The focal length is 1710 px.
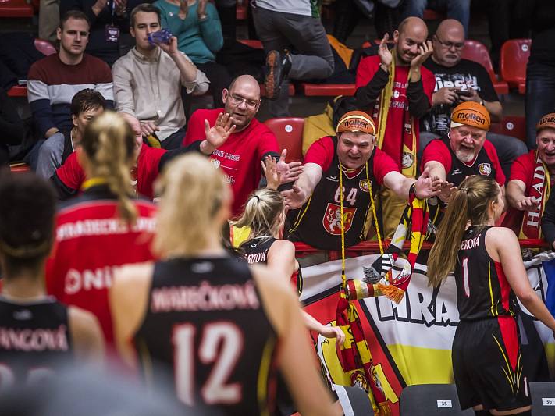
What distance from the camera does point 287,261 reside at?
9023mm

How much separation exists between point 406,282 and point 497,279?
1.54m

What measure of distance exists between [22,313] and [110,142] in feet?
2.68

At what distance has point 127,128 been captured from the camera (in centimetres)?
571

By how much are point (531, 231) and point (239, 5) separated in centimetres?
595

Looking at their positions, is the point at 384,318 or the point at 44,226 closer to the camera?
the point at 44,226

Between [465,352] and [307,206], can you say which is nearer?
[465,352]

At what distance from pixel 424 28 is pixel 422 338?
10.3 ft

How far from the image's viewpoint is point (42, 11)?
52.1 feet

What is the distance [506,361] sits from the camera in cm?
960

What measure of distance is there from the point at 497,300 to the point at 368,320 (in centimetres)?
211

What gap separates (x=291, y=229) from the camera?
1226cm

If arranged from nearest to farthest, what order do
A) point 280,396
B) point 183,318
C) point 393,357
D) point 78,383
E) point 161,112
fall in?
point 78,383 → point 183,318 → point 280,396 → point 393,357 → point 161,112

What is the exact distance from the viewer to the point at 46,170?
11969mm

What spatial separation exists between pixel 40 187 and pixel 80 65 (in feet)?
28.7

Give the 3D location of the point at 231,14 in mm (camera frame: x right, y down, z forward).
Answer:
(-432, -1816, 16034)

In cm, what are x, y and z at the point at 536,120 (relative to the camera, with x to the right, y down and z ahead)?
(233, -79, 1538)

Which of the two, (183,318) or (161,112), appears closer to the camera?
(183,318)

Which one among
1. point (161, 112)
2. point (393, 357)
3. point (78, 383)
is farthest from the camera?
point (161, 112)

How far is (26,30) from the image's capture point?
56.7 feet

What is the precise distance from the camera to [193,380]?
4974 mm

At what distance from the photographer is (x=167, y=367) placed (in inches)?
196

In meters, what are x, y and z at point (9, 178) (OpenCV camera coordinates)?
(-0.79, -0.09, 5.04)
